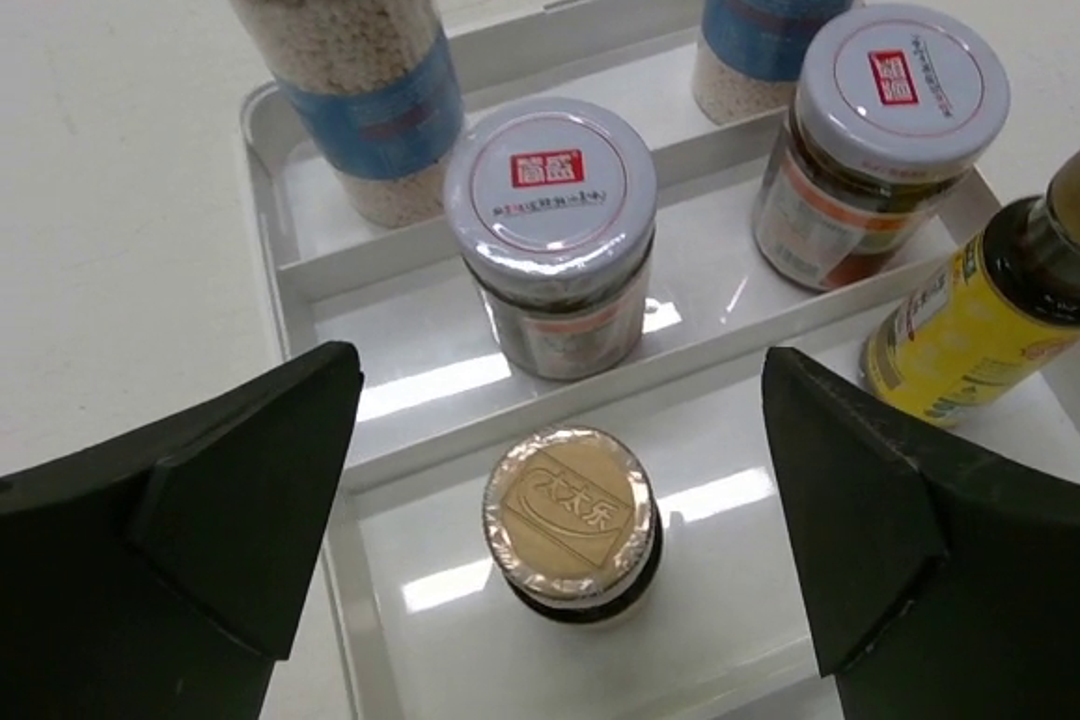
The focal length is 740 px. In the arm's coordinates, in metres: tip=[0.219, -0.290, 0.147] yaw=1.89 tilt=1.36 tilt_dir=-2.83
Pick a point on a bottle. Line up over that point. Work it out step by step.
Bottle: pixel (1047, 273)
Spot straight below the gripper: (570, 491)
Error right in the image ≈ 0.116 m
Error up in the image ≈ 0.027 m
Image right, in the arm's axes = (cos(yaw), sin(yaw)) = (cos(1.89), sin(1.89)) = (-0.314, 0.949)
Image up, in the arm's axes = (-sin(yaw), cos(yaw)) = (-0.949, -0.314)
Move = error right · image right + error up · image up = 0.116 · (-0.314, 0.949) + 0.027 · (-0.949, -0.314) = (-0.062, 0.102) m
New position = tip + move = (0.219, -0.290) + (-0.062, 0.102) = (0.157, -0.188) m
Length of the move = √((-0.062)² + 0.102²) = 0.119 m
Lined up before the move (within 0.02 m)? 0.119 ≥ 0.02, so no
